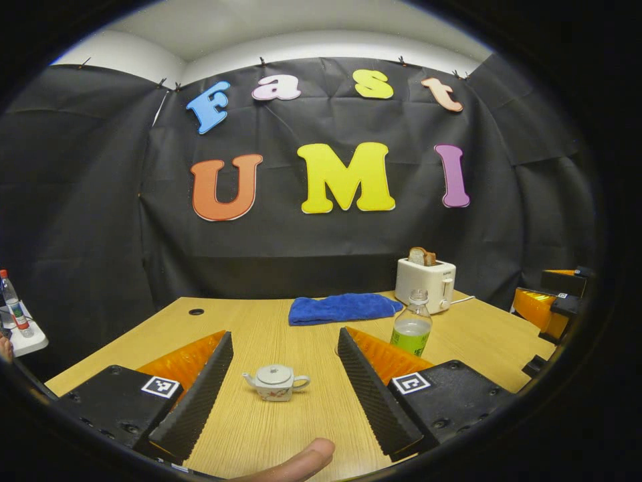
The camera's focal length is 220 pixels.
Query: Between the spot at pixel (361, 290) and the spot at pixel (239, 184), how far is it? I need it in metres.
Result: 0.632 metres
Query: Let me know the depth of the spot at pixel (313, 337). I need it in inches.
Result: 18.4 inches
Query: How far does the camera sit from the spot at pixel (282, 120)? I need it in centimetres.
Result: 72.7 centimetres
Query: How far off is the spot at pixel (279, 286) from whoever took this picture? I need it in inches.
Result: 28.4 inches
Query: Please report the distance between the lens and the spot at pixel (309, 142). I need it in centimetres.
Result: 72.6 centimetres
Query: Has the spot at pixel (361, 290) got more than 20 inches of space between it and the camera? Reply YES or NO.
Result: YES
